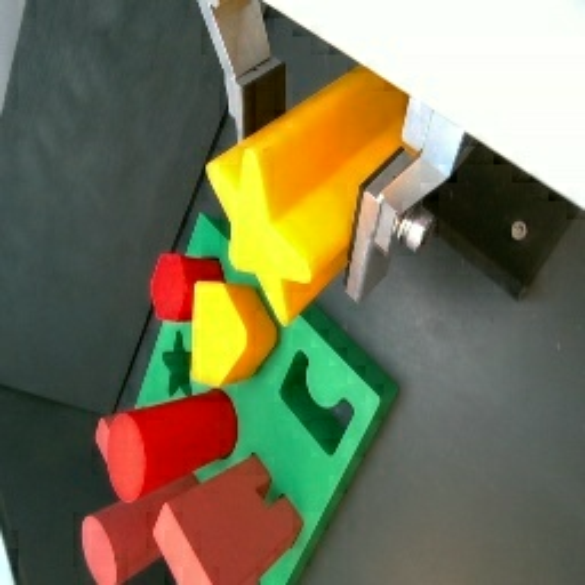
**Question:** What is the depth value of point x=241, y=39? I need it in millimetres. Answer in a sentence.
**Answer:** Relative to the camera, point x=241, y=39 sits at a depth of 135mm.

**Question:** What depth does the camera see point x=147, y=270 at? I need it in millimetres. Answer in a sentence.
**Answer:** The distance from the camera to point x=147, y=270 is 465mm.

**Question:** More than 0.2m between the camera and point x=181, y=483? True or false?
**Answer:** true

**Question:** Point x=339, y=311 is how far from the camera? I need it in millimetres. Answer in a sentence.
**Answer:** Point x=339, y=311 lies at roughly 340mm from the camera.

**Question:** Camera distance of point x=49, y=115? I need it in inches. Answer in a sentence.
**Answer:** From where the picture was taken, point x=49, y=115 is about 15.3in away.

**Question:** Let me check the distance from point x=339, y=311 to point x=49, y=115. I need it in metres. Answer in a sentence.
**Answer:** The direct distance between point x=339, y=311 and point x=49, y=115 works out to 0.353m.

